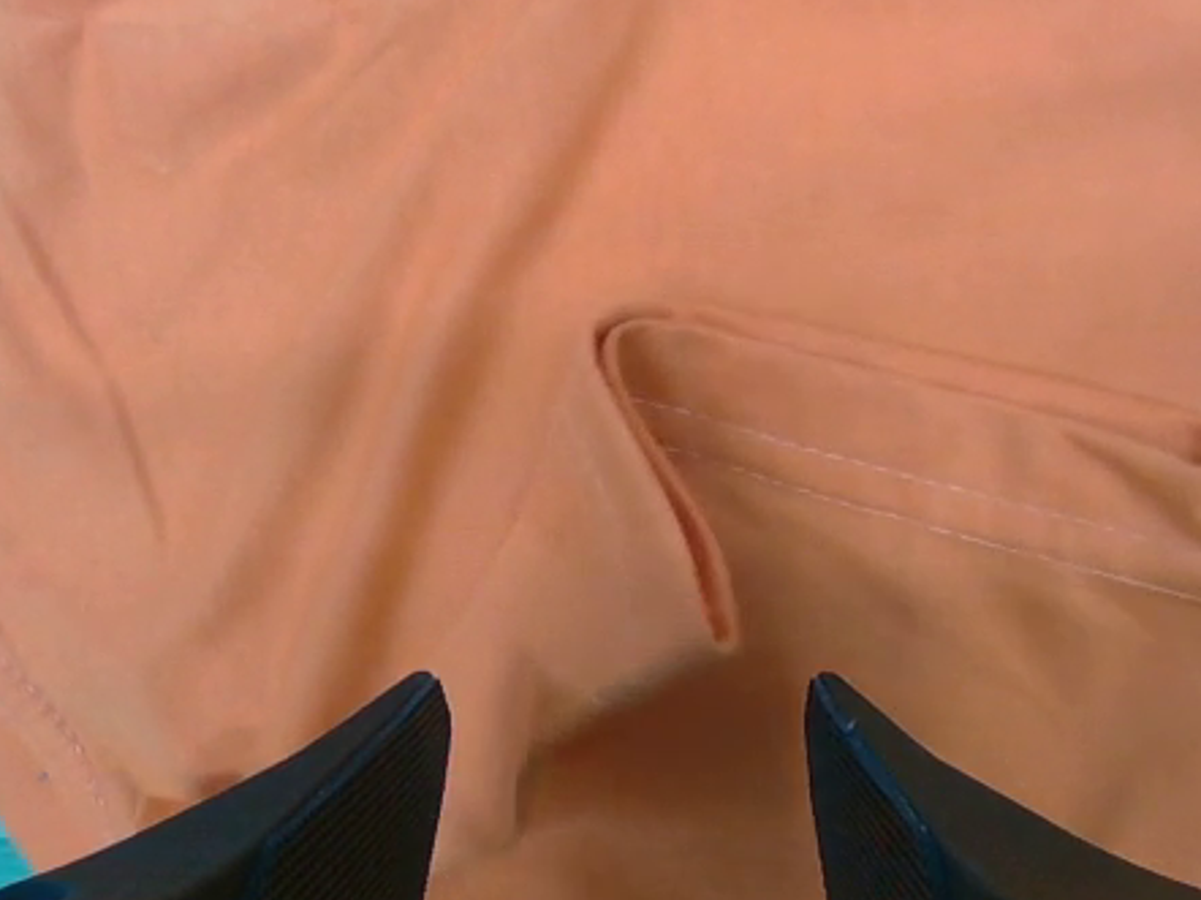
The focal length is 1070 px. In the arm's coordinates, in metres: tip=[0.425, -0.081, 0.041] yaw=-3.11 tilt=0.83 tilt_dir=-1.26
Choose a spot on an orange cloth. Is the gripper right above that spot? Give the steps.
Orange cloth: pixel (686, 490)
Spot straight below the gripper: (667, 659)
Gap right in the picture ≈ 0.004 m
Gap up in the picture ≈ 0.027 m
Picture right, in the arm's axes = (cos(yaw), sin(yaw)) = (cos(-3.11), sin(-3.11)) = (-1.000, -0.032)
Picture up, in the arm's axes = (-sin(yaw), cos(yaw)) = (0.032, -1.000)
Move = gap right × picture right + gap up × picture up = 0.004 × (-1.000, -0.032) + 0.027 × (0.032, -1.000) = (-0.003, -0.027) m
Target = tip + move = (0.425, -0.081) + (-0.003, -0.027) = (0.422, -0.108) m
Distance to move = √((-0.003)² + (-0.027)²) = 0.027 m
Lined up (within 0.02 m)? 0.027 ≥ 0.02, so no
